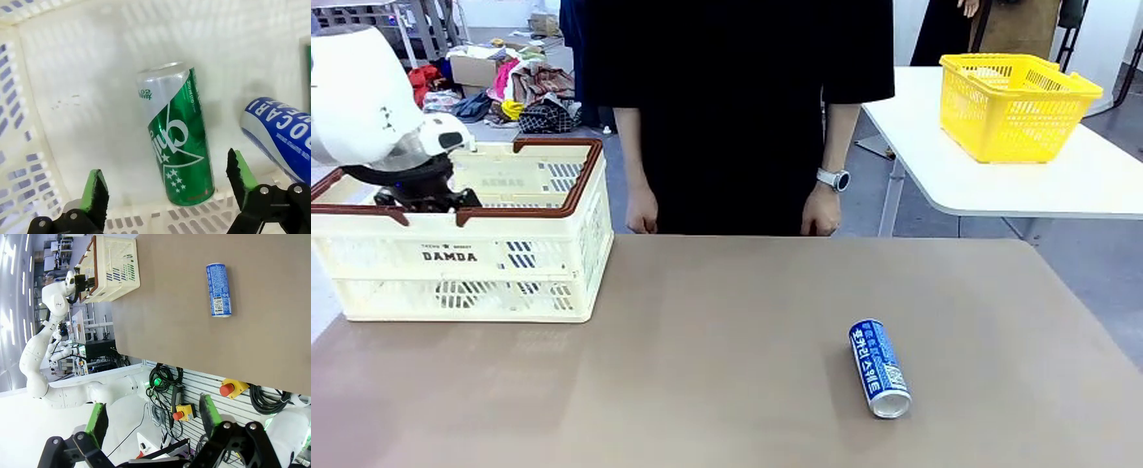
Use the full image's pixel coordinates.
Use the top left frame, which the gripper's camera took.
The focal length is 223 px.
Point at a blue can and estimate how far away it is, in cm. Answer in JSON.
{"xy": [293, 143], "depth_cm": 13.5}
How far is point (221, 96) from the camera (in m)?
0.223
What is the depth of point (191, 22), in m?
0.206
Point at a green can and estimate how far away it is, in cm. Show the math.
Pixel: (176, 135)
Edge pixels: (151, 140), (204, 130)
Size in the image = √((204 - 151)² + (140 - 130)²) = 54 px
Actual size ≈ 4.8 cm
Depth = focal length · actual size / size in the image = 223 · 4.8 / 54 = 19.8 cm
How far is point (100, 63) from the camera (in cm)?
21.5
